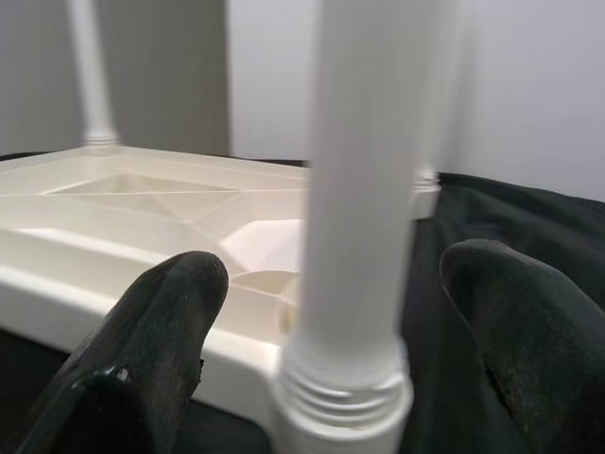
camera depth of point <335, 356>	13.1 cm
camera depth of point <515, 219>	40.1 cm
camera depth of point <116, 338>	6.0 cm
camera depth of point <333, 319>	12.8 cm
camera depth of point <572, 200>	45.0 cm
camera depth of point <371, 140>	11.2 cm
